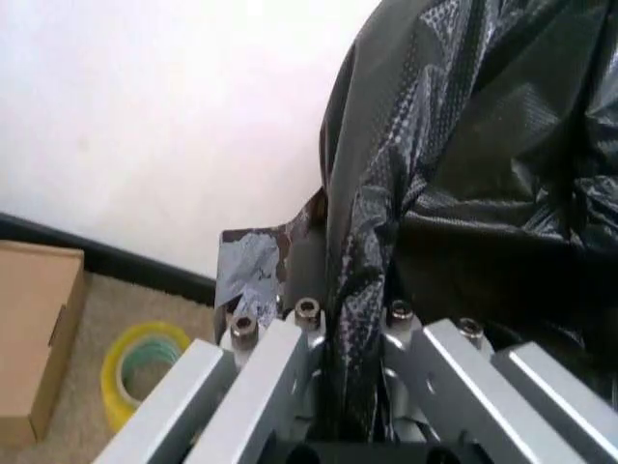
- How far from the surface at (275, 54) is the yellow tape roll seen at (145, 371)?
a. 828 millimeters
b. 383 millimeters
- b
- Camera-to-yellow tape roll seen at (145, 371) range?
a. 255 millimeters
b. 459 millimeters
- b
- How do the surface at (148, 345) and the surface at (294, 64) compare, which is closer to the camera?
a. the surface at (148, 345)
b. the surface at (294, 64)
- b
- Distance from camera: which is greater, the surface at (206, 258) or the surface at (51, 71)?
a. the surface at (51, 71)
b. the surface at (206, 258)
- b
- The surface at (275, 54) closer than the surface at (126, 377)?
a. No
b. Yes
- b
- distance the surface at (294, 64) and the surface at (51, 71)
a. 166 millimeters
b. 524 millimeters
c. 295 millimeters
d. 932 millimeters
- c
